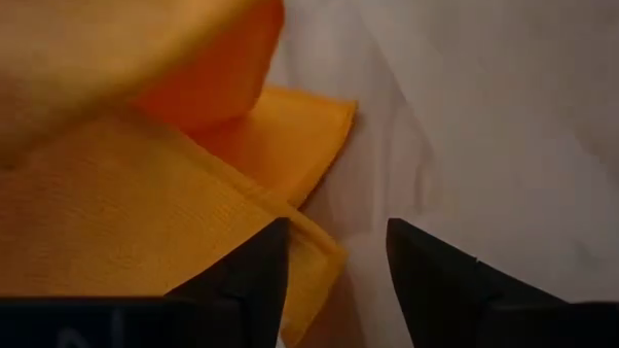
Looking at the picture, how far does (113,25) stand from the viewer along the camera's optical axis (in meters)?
0.10

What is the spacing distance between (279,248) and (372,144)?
76 mm

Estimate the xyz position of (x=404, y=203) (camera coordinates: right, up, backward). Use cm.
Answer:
(3.6, -1.1, -12.5)

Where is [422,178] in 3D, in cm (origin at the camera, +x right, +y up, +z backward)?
(4.3, -0.2, -12.7)

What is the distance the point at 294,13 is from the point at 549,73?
147 mm

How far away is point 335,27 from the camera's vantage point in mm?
190

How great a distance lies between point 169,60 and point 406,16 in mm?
124

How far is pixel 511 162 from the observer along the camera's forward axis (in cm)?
11.7

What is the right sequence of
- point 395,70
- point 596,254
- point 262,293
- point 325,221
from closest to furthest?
point 262,293, point 596,254, point 325,221, point 395,70

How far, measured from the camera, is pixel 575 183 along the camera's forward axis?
10.6 cm

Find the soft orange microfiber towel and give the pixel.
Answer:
(137,213)

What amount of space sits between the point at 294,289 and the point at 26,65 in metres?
0.11

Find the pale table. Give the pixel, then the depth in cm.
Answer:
(497, 125), 12.5 cm

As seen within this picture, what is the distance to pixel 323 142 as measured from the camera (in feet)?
0.50

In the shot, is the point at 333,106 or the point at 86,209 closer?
the point at 86,209

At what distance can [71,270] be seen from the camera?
0.356 ft

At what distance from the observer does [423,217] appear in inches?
4.70

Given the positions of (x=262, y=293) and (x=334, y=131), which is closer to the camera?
(x=262, y=293)

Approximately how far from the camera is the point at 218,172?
12.4 cm
